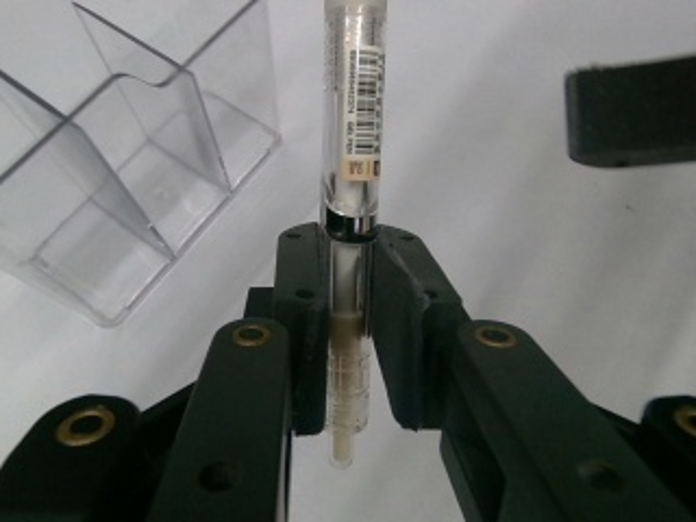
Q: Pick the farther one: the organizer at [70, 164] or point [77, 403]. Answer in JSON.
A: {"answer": "organizer at [70, 164]"}
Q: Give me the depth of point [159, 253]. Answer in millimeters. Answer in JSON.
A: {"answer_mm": 201}
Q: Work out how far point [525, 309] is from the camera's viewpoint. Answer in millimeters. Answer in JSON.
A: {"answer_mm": 215}
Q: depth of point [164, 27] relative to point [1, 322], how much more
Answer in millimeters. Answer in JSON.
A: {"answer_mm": 68}
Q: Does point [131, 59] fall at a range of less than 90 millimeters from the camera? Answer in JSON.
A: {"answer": false}
